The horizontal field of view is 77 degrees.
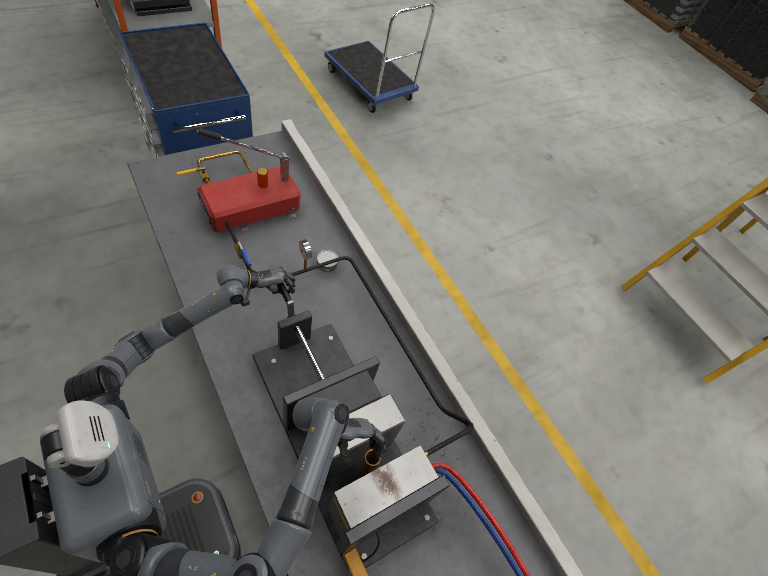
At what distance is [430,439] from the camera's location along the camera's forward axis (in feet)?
5.678

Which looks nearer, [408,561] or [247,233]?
[408,561]

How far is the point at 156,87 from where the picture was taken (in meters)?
2.367

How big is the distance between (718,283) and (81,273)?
170.86 inches

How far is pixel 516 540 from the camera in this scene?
1.590 metres

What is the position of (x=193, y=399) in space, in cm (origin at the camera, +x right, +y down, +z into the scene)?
(-99.0, 57.9, 251.4)

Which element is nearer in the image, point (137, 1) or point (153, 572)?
point (153, 572)

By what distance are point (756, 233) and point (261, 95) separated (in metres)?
4.255

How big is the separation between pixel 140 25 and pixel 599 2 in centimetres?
551.4

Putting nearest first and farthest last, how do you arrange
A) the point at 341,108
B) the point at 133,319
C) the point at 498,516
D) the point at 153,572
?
the point at 153,572
the point at 498,516
the point at 133,319
the point at 341,108

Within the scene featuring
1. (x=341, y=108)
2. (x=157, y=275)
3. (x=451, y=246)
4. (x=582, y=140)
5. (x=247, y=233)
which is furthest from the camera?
(x=582, y=140)

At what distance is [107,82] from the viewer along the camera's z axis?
3746 millimetres

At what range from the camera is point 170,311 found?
9.079ft

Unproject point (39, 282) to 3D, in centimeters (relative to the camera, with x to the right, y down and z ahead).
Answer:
(-194.7, -3.1, 273.4)

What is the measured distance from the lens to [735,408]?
3.032m

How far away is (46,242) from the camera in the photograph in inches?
113.50

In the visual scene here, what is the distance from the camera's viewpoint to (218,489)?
2155 millimetres

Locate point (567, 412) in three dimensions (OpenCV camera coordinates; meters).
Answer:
(1.072, 0.727, 2.825)

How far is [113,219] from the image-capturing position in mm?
3052

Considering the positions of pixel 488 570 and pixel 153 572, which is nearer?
pixel 153 572

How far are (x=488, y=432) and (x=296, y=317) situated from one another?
2.597 feet

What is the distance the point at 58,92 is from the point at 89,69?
0.345 m

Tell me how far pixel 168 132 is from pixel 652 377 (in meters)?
3.137
